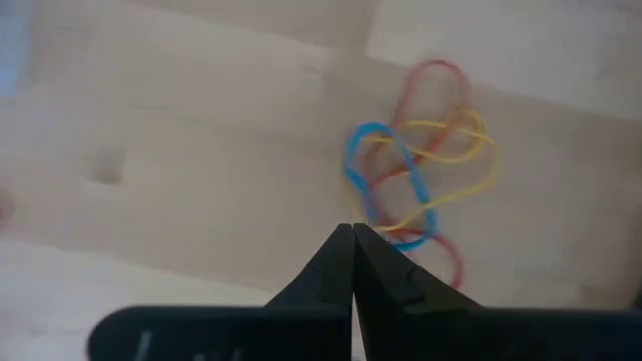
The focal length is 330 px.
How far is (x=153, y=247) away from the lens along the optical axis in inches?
7.47

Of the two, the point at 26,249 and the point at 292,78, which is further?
the point at 26,249

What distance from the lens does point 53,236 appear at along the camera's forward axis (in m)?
0.19

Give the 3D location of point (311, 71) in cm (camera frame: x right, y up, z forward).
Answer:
(-0.4, 5.3, 16.1)

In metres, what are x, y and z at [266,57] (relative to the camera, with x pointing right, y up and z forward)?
(-0.026, 0.060, 0.159)

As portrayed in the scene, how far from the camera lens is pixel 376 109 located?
0.542ft

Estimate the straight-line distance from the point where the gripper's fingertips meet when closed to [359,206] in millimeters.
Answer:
72

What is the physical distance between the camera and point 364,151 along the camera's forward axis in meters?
0.17

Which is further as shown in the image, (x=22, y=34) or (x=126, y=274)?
(x=126, y=274)

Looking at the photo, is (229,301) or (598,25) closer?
(598,25)

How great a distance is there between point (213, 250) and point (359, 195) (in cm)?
9.1

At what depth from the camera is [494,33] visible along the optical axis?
0.15 metres

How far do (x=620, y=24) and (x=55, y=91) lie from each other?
0.28 m

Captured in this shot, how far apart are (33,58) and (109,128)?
0.154 feet

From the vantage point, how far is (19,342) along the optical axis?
0.21m

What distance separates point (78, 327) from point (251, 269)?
0.12 m

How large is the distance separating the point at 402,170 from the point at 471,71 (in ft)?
0.19

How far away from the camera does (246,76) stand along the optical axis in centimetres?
16.2

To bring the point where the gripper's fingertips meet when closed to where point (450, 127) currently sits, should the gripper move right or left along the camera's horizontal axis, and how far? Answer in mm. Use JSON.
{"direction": "right", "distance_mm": 57}

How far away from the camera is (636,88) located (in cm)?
15.9

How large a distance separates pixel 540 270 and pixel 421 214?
0.08 metres

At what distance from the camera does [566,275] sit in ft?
0.62

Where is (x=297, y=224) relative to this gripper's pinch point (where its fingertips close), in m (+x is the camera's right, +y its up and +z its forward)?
(-0.023, -0.006, 0.075)

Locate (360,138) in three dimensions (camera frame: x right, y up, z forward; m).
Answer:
(0.022, 0.021, 0.169)

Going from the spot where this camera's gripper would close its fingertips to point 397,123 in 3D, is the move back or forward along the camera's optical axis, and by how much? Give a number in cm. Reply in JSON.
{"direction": "forward", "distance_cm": 5.8}
